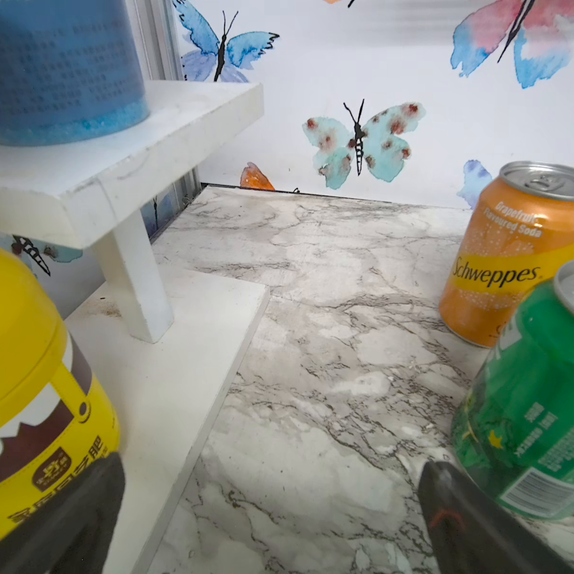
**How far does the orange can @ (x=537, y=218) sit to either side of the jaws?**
15.3 centimetres to the right.

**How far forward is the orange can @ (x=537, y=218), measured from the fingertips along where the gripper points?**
11.9 centimetres.

